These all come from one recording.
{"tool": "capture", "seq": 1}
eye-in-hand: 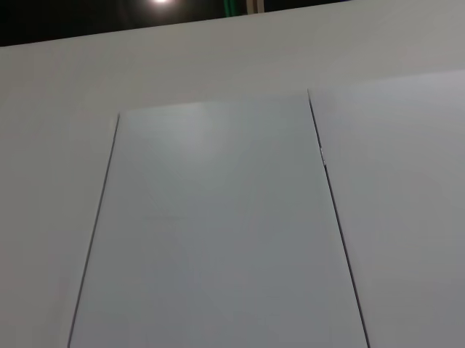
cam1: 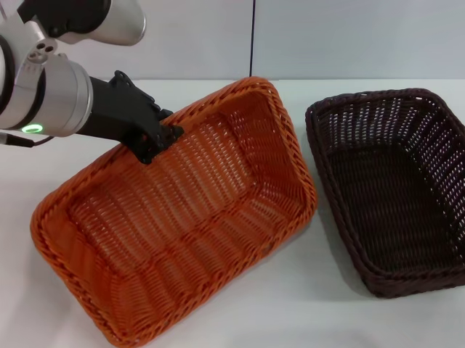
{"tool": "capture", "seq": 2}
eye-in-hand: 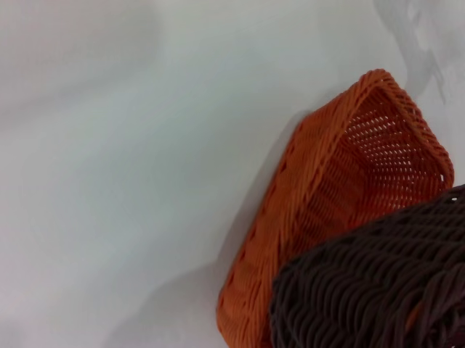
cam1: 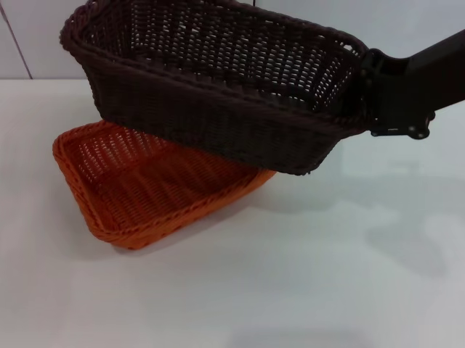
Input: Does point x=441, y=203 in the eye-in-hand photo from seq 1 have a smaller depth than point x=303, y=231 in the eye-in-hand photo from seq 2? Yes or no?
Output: No
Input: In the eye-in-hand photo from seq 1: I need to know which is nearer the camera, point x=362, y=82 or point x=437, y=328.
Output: point x=437, y=328
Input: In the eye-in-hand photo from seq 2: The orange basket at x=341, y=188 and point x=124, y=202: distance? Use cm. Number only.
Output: 25.3
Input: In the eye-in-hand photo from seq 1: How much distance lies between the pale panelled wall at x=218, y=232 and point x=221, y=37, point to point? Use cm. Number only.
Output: 57.8
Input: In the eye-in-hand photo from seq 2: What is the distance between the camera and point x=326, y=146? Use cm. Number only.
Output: 35.4
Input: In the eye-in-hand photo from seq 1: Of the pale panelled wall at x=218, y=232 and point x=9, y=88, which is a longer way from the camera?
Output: point x=9, y=88
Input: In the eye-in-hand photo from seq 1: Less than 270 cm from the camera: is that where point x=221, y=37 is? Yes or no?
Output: Yes
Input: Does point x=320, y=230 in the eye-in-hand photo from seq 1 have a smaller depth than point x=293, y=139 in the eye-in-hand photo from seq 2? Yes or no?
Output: No
